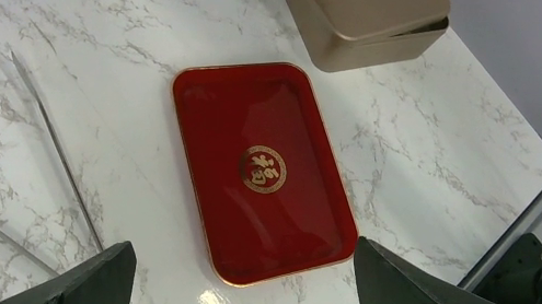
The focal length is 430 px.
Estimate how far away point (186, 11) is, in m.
0.509
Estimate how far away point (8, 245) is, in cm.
37.8
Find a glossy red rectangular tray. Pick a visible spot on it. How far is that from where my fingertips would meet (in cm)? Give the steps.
Where the fingertips would meet: at (242, 251), depth ≈ 14.9 cm
Glossy red rectangular tray: at (219, 131), depth ≈ 47.1 cm
Forward = object depth − fingertip depth = 47.1 − 14.9 = 32.2 cm
Right of the fingertips ≈ -2.9 cm
Down from the fingertips ≈ -9.1 cm
Straight-line distance = √(forward² + right² + down²) = √(32.2² + (-2.9)² + (-9.1)²) = 33.6 cm
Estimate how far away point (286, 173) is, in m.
0.481
